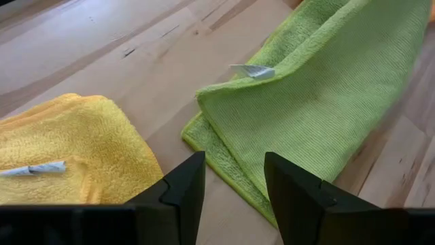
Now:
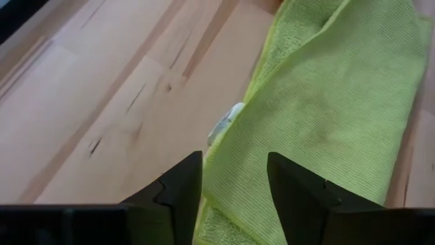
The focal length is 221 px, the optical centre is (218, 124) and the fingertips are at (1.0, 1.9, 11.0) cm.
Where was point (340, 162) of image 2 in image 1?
[324, 117]
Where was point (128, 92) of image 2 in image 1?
[165, 26]
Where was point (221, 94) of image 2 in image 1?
[235, 48]
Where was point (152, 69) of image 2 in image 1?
[188, 17]
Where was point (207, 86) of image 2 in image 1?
[226, 40]
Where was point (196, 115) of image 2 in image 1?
[212, 56]
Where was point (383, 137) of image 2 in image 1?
[371, 107]
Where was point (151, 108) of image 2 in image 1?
[179, 41]
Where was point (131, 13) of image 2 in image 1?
out of view
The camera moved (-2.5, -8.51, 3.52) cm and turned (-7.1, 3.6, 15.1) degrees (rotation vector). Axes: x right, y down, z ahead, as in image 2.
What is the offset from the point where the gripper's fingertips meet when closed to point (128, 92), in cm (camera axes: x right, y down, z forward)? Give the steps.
Same point in image 1: (165, 26)
Lens distortion: small
Without the rotation = (165, 26) rotated by (7.1, -3.6, -15.1) degrees = (117, 10)
Parallax in y = 10 - 92 = -82 px
Pixels from centre = 10 - 124 = -114 px
Depth = (focal length · move down - pixels from centre · move ahead) / parallax = (221 · (-8.51) - (-114) · 3.52) / (-82) = (-1880.71 - (-401.28)) / (-82) = -1479.43 / (-82) = 18.0 cm
Right of the camera = (x - centre x) · depth / focal length = (128 - 218) · 18.0 / 221 = -7.3 cm
Down from the camera = (y - centre y) · depth / focal length = (92 - 124) · 18.0 / 221 = -2.6 cm
Offset = (right, down, depth) - fingertips = (-7.3, -2.6, 18.0) - (1.0, 1.9, 11.0) = (-8.3, -4.5, 7.0) cm
If I closed now, would that point be between the fingertips? no
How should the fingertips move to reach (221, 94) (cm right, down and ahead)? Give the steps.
Same point in image 1: (235, 48)
Lens distortion: small
Without the rotation = (235, 48) rotated by (7.1, -3.6, -15.1) degrees = (197, 16)
Parallax in y = 16 - 94 = -78 px
Pixels from centre = 16 - 124 = -108 px
Depth = (focal length · move down - pixels from centre · move ahead) / parallax = (221 · (-8.51) - (-108) · 3.52) / (-78) = (-1880.71 - (-380.16)) / (-78) = -1500.55 / (-78) = 19.2 cm
Right of the camera = (x - centre x) · depth / focal length = (221 - 218) · 19.2 / 221 = 0.3 cm
Down from the camera = (y - centre y) · depth / focal length = (94 - 124) · 19.2 / 221 = -2.6 cm
Offset = (right, down, depth) - fingertips = (0.3, -2.6, 19.2) - (1.0, 1.9, 11.0) = (-0.7, -4.5, 8.2) cm
If I closed now, would that point be between the fingertips? no
